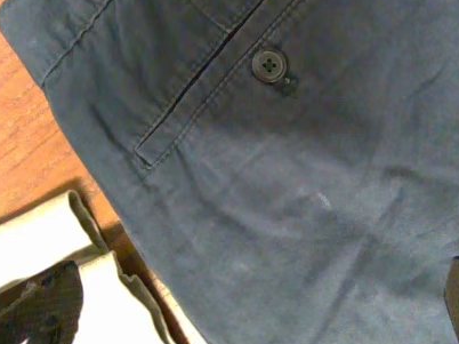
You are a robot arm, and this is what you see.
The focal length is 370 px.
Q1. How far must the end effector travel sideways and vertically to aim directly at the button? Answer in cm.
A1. 0.4 centimeters right and 4.0 centimeters up

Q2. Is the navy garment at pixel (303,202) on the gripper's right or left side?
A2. Right

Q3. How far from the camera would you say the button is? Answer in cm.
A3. 16.5 centimeters

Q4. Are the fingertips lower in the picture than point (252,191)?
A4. Yes

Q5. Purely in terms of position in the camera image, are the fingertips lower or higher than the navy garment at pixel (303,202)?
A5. Lower

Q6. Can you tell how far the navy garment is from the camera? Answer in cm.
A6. 16.6 centimeters

